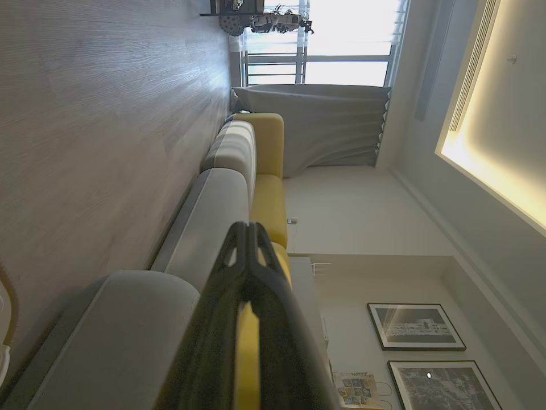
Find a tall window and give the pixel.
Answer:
(347, 62)

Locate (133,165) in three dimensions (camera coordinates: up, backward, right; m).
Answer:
(0.145, -0.981, -0.512)

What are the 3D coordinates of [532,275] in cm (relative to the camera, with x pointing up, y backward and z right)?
(-54.6, -222.1, 201.3)

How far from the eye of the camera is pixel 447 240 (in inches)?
113.75

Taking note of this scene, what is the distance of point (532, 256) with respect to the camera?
7.355ft

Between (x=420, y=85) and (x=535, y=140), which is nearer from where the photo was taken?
(x=535, y=140)

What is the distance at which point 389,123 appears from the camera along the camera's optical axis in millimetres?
3945

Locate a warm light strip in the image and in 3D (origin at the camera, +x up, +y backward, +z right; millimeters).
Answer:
(517, 193), at (101, -2585, 2211)

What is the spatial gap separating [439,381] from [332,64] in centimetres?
351.0

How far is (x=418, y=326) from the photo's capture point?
7.670ft

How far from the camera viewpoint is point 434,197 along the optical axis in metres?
3.41

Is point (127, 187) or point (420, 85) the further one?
point (420, 85)

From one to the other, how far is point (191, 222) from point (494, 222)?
9.001 ft

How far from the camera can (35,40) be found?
526mm

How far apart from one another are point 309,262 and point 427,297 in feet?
3.84

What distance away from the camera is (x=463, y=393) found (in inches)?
75.03

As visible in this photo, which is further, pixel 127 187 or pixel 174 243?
pixel 174 243

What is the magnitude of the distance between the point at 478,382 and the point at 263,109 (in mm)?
3151

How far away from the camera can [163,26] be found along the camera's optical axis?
123.7cm
